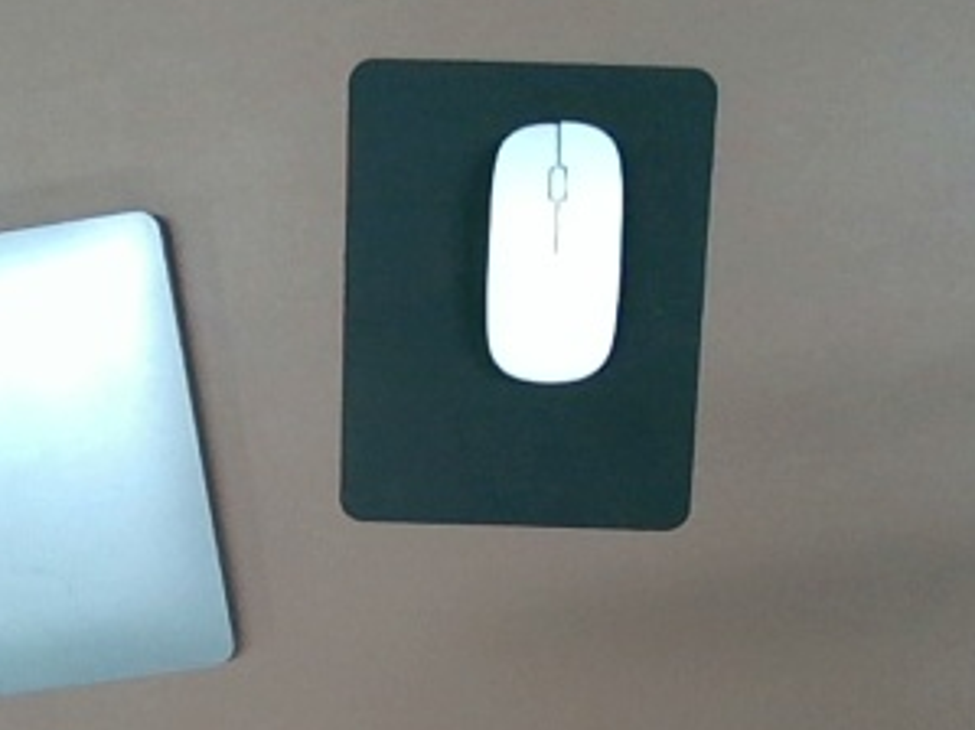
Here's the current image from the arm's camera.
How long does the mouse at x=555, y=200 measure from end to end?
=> 11.3 cm.
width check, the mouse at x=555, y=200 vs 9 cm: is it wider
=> No.
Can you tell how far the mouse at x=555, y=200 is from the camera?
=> 55.1 cm.
